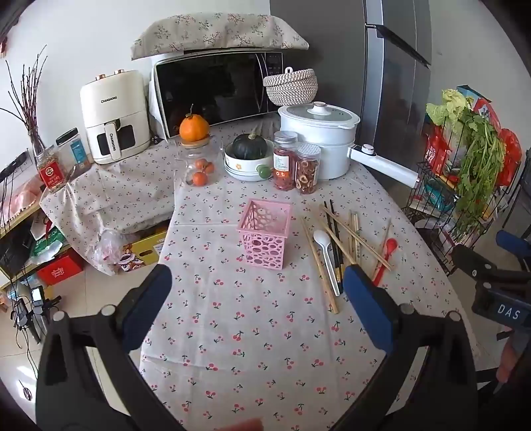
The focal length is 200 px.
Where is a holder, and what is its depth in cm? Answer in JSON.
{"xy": [265, 237], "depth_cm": 30.1}
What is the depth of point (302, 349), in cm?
23.9
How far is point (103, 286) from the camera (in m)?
0.63
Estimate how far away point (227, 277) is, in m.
0.35
